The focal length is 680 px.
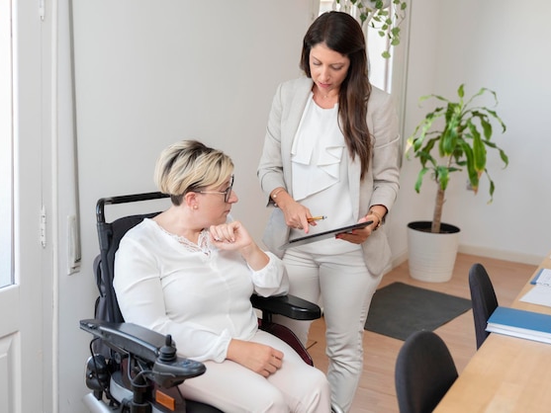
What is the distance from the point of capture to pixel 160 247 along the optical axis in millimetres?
1911

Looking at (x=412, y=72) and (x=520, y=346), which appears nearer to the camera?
(x=520, y=346)

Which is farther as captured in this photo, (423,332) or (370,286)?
(370,286)

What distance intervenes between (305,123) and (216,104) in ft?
2.06

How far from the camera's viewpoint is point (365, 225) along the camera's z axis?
206 centimetres

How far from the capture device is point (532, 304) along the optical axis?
204 centimetres

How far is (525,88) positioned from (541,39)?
0.38m

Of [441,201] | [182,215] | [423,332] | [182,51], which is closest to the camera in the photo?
[423,332]

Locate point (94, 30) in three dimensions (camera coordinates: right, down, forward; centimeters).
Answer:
(-56, -55, 212)

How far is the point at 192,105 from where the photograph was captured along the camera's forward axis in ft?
8.58

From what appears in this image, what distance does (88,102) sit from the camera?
214 cm

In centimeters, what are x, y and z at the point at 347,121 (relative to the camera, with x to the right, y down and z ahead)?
(23, -27, 216)

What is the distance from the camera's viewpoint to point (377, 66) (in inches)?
178

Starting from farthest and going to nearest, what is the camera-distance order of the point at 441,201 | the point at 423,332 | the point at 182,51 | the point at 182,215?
the point at 441,201 > the point at 182,51 > the point at 182,215 > the point at 423,332

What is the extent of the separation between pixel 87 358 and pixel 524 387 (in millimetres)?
1426

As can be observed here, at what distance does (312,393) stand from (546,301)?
790 millimetres

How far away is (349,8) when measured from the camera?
3686 millimetres

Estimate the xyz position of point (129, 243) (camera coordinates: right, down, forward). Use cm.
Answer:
(-40, 10, 186)

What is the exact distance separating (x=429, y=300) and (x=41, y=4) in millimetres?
3187

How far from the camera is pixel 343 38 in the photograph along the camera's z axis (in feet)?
6.77

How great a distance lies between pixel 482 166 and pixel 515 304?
2.74 m

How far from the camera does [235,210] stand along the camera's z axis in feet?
9.75

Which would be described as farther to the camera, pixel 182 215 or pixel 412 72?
pixel 412 72
